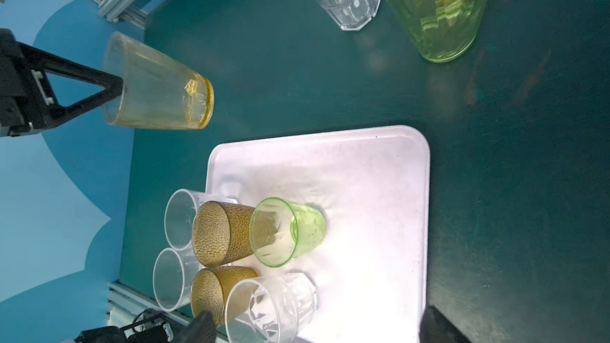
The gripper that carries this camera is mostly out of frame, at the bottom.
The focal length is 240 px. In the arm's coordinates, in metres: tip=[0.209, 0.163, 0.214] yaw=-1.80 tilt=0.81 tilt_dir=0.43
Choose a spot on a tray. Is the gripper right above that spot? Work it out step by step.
Tray: at (358, 173)
Spot straight below the gripper: (406, 257)
Offset right in the image: about -0.052 m
Offset up in the image: about 0.094 m
Image right, in the arm's axes = (cos(yaw), sin(yaw)) = (cos(-1.80), sin(-1.80)) = (-0.227, -0.974)
Image up, in the arm's axes = (-sin(yaw), cos(yaw)) = (0.974, -0.227)
Move = offset right * image right + offset up * image up = -0.052 * (-0.227, -0.974) + 0.094 * (0.974, -0.227) = (0.103, 0.029) m
Target = tip + move = (0.209, 0.163) + (0.103, 0.029) = (0.312, 0.192) m
Distance to move = sqrt(0.103^2 + 0.029^2) = 0.107 m
Lined up (within 0.02 m)? 0.107 >= 0.02, so no
